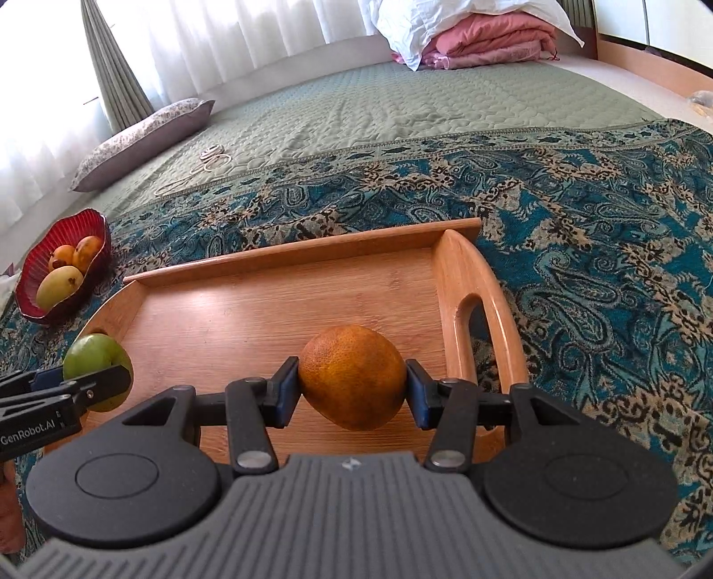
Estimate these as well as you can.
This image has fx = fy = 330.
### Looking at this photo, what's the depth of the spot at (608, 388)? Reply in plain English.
14.3 centimetres from the camera.

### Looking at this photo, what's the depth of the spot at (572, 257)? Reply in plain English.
21.3 centimetres from the camera.

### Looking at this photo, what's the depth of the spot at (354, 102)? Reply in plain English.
74.6 centimetres from the camera.

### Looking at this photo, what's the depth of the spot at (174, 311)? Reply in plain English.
28.1 centimetres from the camera.

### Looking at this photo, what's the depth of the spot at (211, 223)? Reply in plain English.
39.7 centimetres from the camera.

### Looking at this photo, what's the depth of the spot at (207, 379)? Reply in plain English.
21.6 centimetres from the camera.

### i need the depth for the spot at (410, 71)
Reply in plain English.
Looks like 95.6 centimetres.

